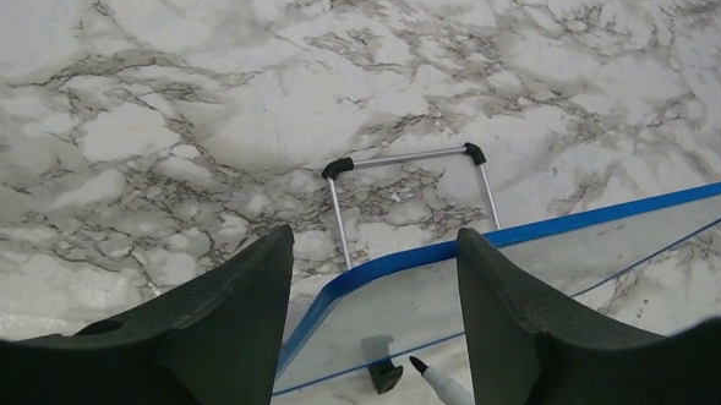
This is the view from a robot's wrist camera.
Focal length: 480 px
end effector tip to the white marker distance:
2.3 in
